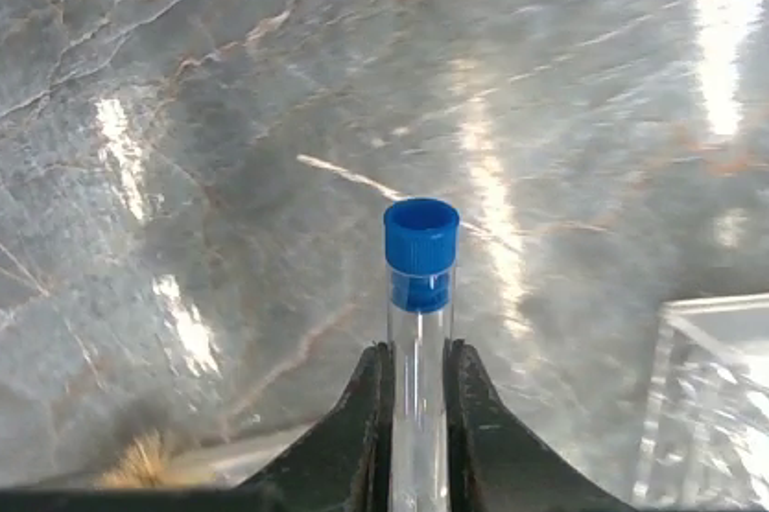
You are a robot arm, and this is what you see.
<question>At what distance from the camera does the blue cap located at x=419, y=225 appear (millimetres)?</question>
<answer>122 millimetres</answer>
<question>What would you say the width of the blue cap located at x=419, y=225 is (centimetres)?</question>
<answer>1.2 centimetres</answer>
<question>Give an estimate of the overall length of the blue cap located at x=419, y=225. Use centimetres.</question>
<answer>2.0 centimetres</answer>
